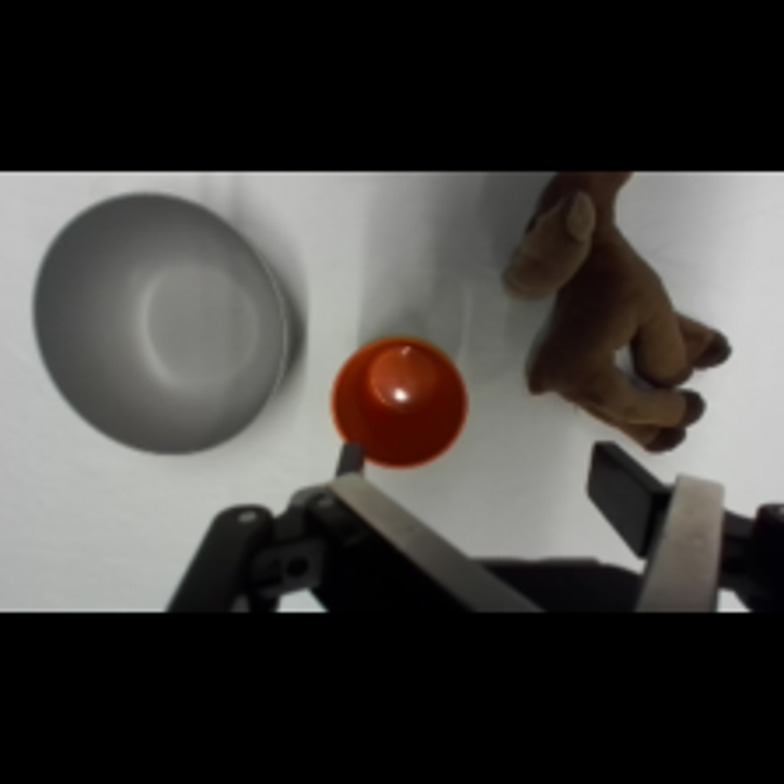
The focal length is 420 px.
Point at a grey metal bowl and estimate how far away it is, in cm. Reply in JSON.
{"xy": [155, 320], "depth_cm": 34.3}
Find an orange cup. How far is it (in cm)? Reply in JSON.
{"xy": [397, 397], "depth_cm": 33.6}
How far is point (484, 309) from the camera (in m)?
0.33
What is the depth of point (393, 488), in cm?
36.5
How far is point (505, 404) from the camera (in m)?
0.35
